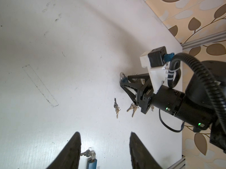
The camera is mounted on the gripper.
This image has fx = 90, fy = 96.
[INFO] depth reading for the blue padlock @ (x=92, y=163): 8.8 inches
[INFO] estimated depth of pixel (x=67, y=14): 8.3 inches
[INFO] pixel (x=106, y=77) camera range: 10.8 inches
[INFO] distance to pixel (x=186, y=48) minus distance to pixel (x=123, y=97): 16.9 inches
[INFO] straight-line distance pixel (x=67, y=14) to the blue padlock @ (x=92, y=163): 13.3 inches
[INFO] pixel (x=142, y=20) camera distance: 16.2 inches
